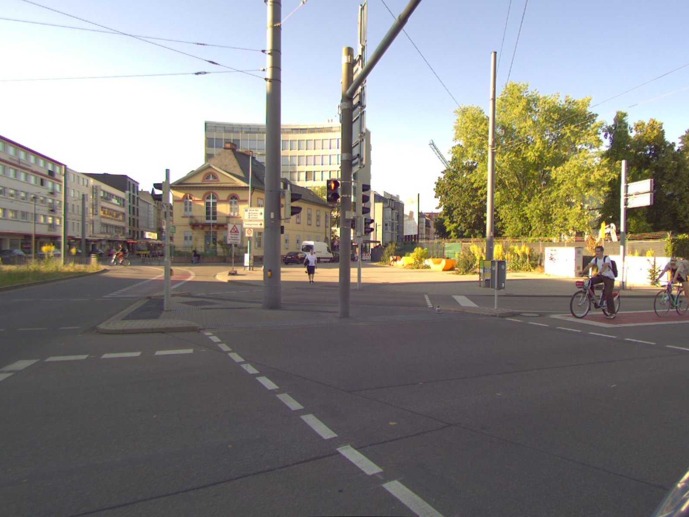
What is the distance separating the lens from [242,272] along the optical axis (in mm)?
28121

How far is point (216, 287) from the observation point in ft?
60.2

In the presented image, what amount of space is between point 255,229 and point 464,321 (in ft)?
154

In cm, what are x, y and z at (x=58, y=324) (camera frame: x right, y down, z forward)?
(-565, 125, 868)

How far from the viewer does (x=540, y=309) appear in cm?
1161

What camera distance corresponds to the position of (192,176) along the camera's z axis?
52.9 m

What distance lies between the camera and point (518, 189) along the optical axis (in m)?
50.2

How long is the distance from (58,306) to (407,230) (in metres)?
53.7

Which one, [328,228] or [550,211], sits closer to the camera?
[550,211]

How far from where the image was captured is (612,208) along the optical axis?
169 feet

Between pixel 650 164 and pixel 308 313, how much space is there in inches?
2439

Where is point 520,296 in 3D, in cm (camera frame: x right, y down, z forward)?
(652, 136, 1559)

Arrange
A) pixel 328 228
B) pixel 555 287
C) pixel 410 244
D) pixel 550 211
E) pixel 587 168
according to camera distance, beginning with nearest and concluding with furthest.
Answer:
pixel 555 287
pixel 587 168
pixel 550 211
pixel 410 244
pixel 328 228

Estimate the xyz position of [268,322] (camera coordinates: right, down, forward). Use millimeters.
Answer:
(-1584, 1286, 9070)

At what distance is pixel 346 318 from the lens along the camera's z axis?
31.5 ft

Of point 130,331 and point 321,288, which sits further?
point 321,288

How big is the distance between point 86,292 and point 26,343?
932 centimetres

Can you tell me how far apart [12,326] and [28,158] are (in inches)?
2874

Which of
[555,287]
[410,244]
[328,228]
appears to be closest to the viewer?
[555,287]

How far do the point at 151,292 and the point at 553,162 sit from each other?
47495 mm

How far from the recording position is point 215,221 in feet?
174

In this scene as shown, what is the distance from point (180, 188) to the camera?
5302 centimetres

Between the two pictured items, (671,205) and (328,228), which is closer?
(671,205)
